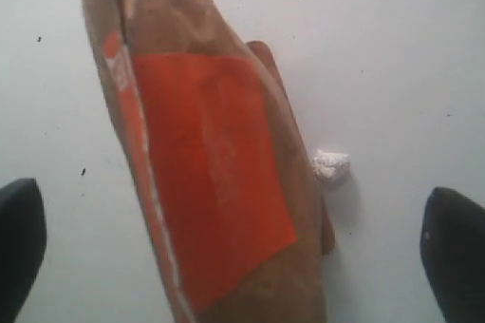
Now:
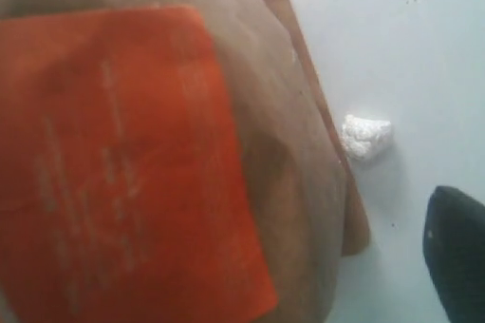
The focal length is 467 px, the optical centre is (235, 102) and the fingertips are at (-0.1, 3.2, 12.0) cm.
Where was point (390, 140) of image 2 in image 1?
[348, 168]
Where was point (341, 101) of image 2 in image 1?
[312, 139]
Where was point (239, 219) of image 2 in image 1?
[275, 184]
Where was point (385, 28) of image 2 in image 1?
[342, 90]
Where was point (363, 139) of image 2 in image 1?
[329, 165]
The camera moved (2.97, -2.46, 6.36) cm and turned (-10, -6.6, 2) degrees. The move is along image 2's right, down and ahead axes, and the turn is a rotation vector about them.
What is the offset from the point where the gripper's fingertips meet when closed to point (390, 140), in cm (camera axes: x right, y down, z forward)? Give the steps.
Match in image 1: (348, 168)
Lens distortion: small
Without the rotation = (348, 168) rotated by (10, 6.6, -2) degrees = (407, 82)
Parallax in y = 82 − 140 = -58 px
Pixels from centre = 82 − 102 = -20 px
Depth = (focal length × move down − pixels from centre × move ahead) / parallax = (467 × (-2.46) − (-20) × 6.36) / (-58) = (-1148.82 − (-127.2)) / (-58) = -1021.62 / (-58) = 17.6 cm
Right of the camera = (x − centre x) × depth / focal length = (390 − 235) × 17.6 / 467 = 5.8 cm
Down from the camera = (y − centre y) × depth / focal length = (140 − 102) × 17.6 / 467 = 1.4 cm
Offset = (right, down, depth) − fingertips = (5.8, 1.4, 17.6) − (-0.1, 3.2, 12.0) = (5.9, -1.8, 5.6) cm
Between the fingers? no
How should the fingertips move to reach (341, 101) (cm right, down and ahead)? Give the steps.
Match in image 1: (312, 139)
Lens distortion: small
Without the rotation = (312, 139) rotated by (10, 6.6, -2) degrees = (369, 53)
Parallax in y = 53 − 101 = -48 px
Pixels from centre = 53 − 102 = -49 px
Depth = (focal length × move down − pixels from centre × move ahead) / parallax = (467 × (-2.46) − (-49) × 6.36) / (-48) = (-1148.82 − (-311.64)) / (-48) = -837.18 / (-48) = 17.4 cm
Right of the camera = (x − centre x) × depth / focal length = (341 − 235) × 17.4 / 467 = 3.9 cm
Down from the camera = (y − centre y) × depth / focal length = (101 − 102) × 17.4 / 467 = 0.0 cm
Offset = (right, down, depth) − fingertips = (3.9, 0.0, 17.4) − (-0.1, 3.2, 12.0) = (4.0, -3.2, 5.4) cm
Between the fingers? no
